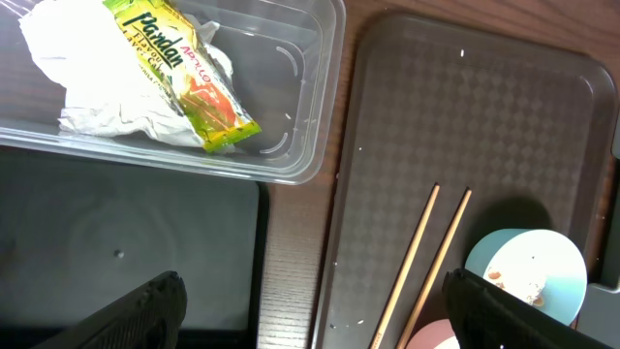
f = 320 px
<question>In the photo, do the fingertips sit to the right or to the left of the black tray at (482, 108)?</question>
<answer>Left</answer>
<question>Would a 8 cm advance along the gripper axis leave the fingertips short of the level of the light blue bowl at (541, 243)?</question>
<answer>Yes</answer>
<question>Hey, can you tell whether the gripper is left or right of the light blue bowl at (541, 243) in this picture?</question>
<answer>Left</answer>
